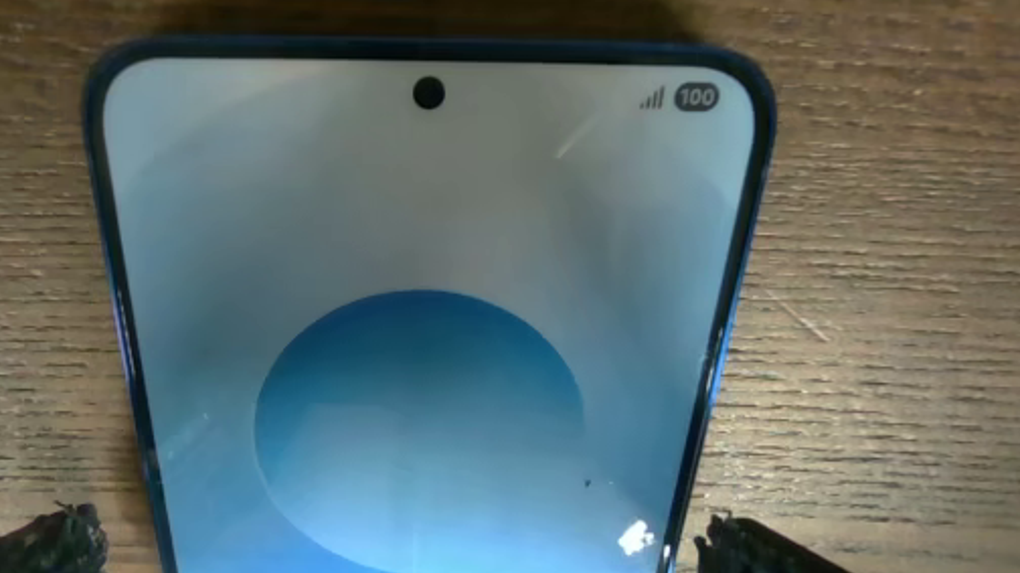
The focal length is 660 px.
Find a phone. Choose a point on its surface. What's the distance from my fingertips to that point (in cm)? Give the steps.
Where the fingertips would meet: at (407, 547), depth ≈ 9.5 cm
Phone: at (428, 223), depth ≈ 7.9 cm
Ahead = object depth - fingertip depth = 7.9 - 9.5 = -1.6 cm
Right of the fingertips ≈ 0.3 cm
Down from the fingertips ≈ -4.5 cm
Straight-line distance = √(ahead² + right² + down²) = √((-1.6)² + 0.3² + (-4.5)²) = 4.8 cm
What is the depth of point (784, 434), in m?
0.099
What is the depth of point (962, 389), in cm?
9.7
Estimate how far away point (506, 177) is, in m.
0.076
